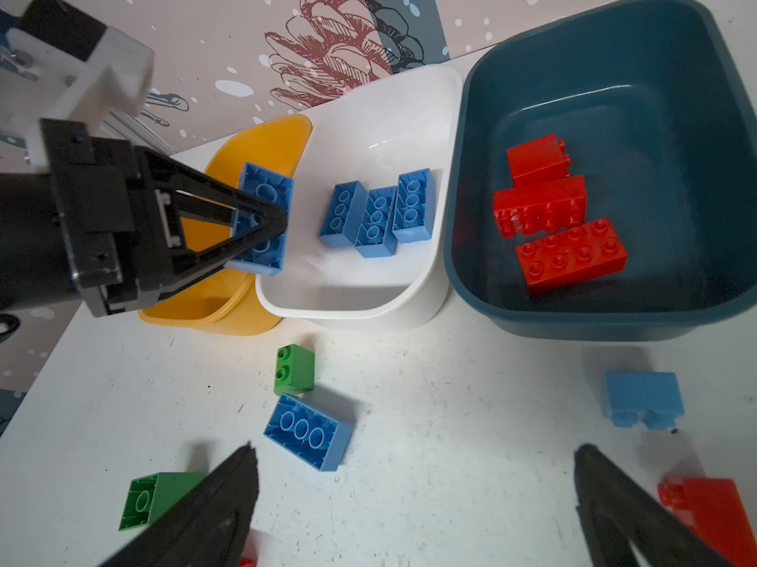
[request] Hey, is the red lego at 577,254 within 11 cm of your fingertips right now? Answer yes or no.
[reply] No
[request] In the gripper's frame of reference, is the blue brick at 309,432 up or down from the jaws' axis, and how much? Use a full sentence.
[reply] In the gripper's frame, the vertical correction needed to align with the blue brick at 309,432 is 11.4 cm down.
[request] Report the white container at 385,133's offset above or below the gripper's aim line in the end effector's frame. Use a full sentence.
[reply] For the arm to point straight at the white container at 385,133, its up/down shift in the gripper's own frame is 6.2 cm up.
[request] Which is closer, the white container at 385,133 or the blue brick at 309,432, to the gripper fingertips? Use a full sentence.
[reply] Out of the white container and the blue brick at 309,432, the TCP is closer to the blue brick.
